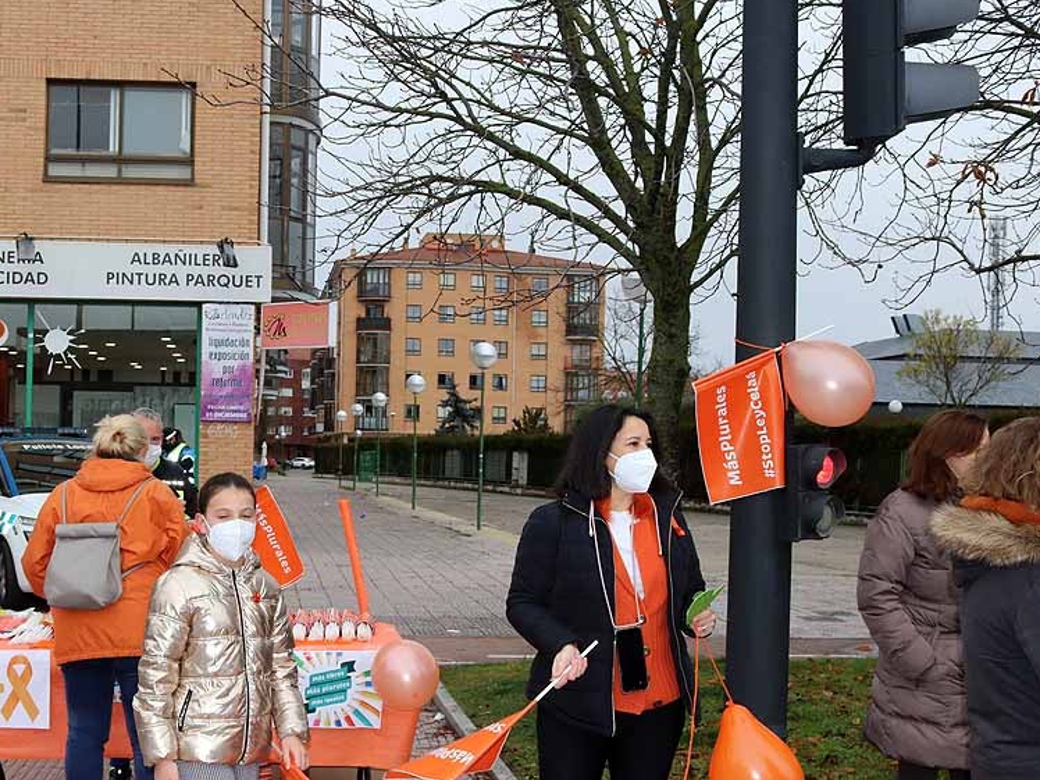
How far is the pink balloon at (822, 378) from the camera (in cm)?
430.1
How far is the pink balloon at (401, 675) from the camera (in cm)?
495.3
